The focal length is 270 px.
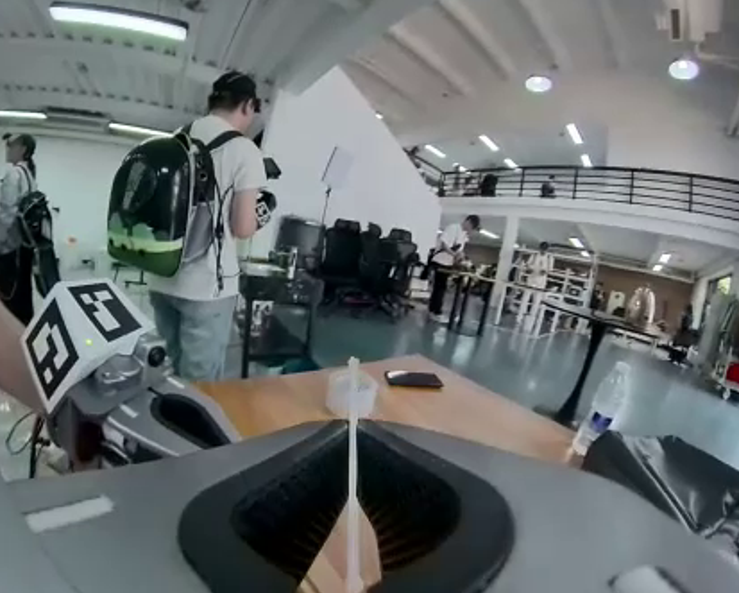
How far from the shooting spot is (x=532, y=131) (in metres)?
4.472

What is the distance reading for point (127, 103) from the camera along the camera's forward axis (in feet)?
8.219

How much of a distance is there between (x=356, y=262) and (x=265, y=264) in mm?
1480

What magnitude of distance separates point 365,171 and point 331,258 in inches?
55.17

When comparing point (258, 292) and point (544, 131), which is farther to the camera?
point (544, 131)

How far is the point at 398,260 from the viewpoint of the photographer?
3.486 metres

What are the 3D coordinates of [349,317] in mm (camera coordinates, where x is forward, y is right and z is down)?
(3110, -226, 251)

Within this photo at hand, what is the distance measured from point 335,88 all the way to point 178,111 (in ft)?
8.116

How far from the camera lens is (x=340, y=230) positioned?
319.8 centimetres

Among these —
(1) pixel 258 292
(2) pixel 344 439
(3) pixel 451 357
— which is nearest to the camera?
(2) pixel 344 439

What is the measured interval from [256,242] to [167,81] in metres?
2.539

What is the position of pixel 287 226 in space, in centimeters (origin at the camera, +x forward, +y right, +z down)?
(282.9, -90.4, -76.7)

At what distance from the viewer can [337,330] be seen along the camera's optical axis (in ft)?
8.583

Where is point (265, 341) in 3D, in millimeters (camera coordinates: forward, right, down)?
(1776, -712, 314)

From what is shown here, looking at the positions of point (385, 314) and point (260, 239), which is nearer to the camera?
point (260, 239)

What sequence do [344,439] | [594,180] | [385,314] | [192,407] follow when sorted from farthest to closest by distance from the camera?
[594,180]
[385,314]
[192,407]
[344,439]

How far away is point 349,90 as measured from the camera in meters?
3.148

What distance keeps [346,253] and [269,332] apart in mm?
1630

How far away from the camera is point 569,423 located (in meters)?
1.370

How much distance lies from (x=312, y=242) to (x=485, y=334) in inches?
101.39

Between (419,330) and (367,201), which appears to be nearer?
(419,330)

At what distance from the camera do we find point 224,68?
7.328 feet

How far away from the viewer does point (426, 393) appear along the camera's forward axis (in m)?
0.716
